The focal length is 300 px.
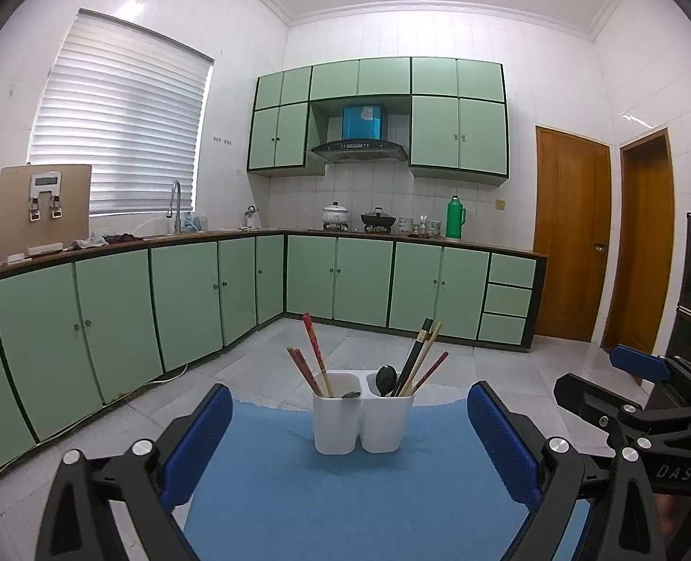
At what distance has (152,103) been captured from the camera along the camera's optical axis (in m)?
1.454

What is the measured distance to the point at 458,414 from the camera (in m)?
0.520

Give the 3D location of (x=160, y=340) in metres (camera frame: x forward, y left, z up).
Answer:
(1.314, 0.985, -0.302)

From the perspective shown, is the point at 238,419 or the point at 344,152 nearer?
the point at 238,419

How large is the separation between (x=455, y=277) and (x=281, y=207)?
75.99 inches

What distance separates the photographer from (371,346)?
2.097 metres

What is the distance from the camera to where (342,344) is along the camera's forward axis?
2096 millimetres

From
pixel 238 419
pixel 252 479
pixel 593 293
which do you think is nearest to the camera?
pixel 252 479

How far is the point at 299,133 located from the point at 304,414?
2474 millimetres

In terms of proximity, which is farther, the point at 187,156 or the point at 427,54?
the point at 427,54

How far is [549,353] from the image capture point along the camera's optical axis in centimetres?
196.7

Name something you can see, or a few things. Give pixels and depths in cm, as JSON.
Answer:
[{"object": "blue mat", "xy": [349, 515], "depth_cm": 28.8}, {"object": "white two-compartment utensil holder", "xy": [363, 424], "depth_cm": 40.6}, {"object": "black spoon", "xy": [386, 381], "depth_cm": 44.2}]

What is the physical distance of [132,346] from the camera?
3.712ft

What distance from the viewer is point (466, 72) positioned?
1813 millimetres

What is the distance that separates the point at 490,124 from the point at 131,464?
2519 mm

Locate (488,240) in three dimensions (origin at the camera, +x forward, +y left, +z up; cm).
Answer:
(243.1, -129.6, 38.0)

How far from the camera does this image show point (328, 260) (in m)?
2.396

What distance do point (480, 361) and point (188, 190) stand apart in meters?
2.536
